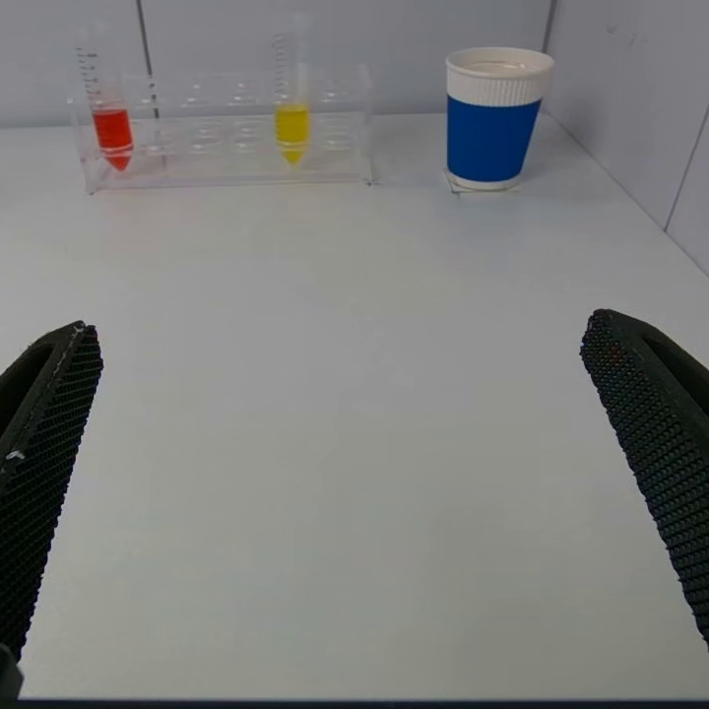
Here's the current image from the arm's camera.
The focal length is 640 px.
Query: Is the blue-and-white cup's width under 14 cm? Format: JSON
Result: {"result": true}
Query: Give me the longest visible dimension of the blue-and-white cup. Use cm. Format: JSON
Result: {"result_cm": 10.7}
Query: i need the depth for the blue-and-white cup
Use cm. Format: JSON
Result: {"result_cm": 44.6}
